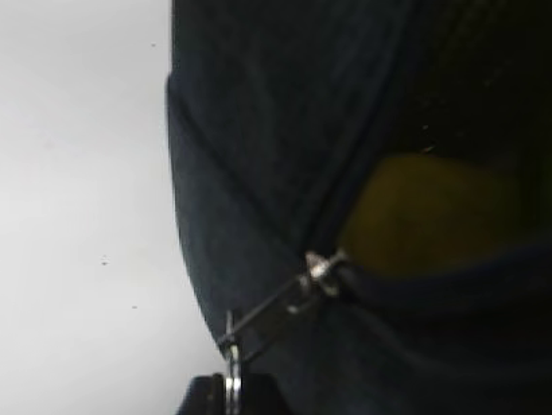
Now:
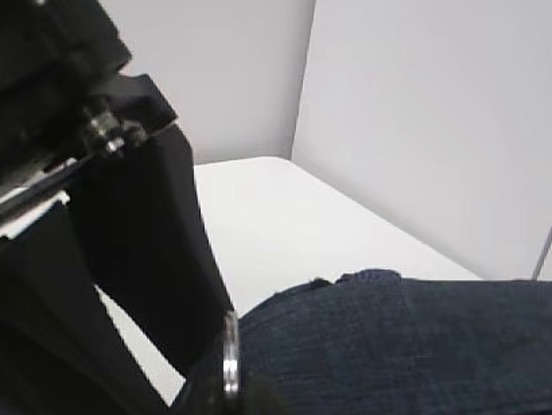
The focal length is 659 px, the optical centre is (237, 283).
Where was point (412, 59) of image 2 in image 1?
out of view
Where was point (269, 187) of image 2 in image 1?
out of view
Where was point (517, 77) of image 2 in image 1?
out of view
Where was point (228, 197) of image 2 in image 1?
out of view
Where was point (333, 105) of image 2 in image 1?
out of view
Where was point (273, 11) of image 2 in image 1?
out of view
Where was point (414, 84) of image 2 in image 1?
out of view
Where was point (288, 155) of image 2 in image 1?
out of view
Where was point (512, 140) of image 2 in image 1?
out of view
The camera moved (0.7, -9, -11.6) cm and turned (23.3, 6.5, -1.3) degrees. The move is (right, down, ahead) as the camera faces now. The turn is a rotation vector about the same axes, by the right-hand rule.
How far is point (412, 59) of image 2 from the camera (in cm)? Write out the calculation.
In image 1: out of view, so can't triangulate
Depth by eye ≈ 71.9 cm
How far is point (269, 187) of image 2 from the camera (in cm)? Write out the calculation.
In image 1: out of view, so can't triangulate
Depth by eye ≈ 84.0 cm
